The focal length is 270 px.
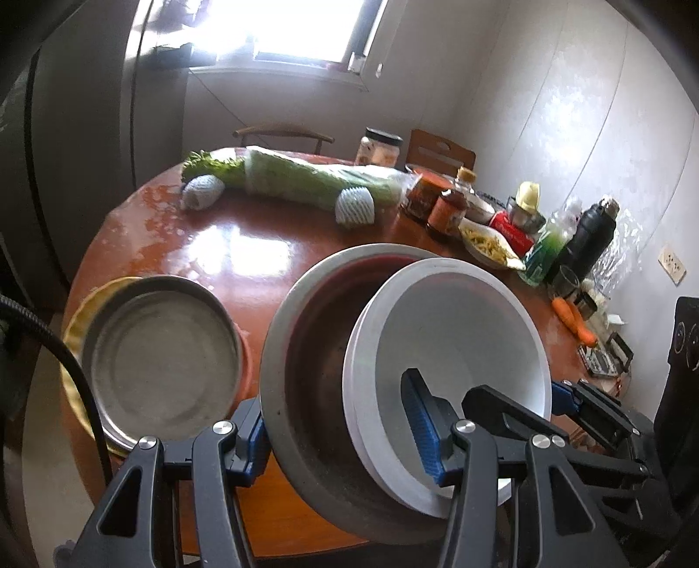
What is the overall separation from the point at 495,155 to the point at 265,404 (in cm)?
150.1

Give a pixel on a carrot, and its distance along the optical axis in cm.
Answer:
(572, 319), 42.5 cm

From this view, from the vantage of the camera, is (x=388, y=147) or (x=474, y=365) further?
(x=388, y=147)

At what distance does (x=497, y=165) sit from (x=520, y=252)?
0.865 metres

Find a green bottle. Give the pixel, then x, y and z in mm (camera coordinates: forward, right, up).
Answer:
[546, 249], at (446, 424, 119)

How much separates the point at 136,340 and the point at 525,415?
257mm

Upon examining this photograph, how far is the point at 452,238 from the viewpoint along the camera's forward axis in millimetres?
531

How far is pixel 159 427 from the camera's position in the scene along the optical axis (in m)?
0.142

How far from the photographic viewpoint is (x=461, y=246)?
518mm

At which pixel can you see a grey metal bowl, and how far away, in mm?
(314, 332), 114 mm

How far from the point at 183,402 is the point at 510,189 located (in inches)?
55.45

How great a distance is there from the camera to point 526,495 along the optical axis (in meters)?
0.050

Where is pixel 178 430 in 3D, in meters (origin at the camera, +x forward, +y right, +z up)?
(0.147, -0.118, -0.088)

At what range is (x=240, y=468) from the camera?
0.063 meters

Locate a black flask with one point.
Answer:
(589,236)

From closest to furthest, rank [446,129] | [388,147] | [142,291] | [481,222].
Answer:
[142,291] < [388,147] < [481,222] < [446,129]

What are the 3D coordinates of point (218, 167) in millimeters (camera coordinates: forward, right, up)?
(365, -214, 230)

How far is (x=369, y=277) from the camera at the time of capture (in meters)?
0.133

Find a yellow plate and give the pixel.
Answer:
(83,306)

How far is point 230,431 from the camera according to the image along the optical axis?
0.074 metres

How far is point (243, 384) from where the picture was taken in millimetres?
180

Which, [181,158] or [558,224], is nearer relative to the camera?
[558,224]

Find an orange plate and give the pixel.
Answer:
(248, 358)
